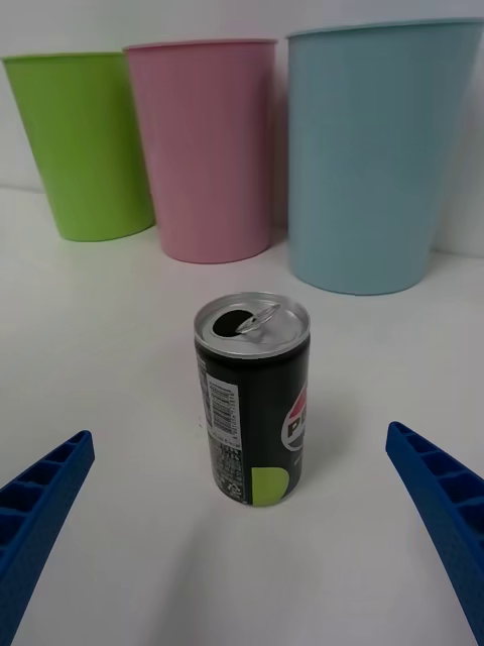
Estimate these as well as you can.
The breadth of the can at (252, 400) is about 4.7cm.
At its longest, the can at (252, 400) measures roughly 11.1cm.
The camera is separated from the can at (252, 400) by 16.6cm.
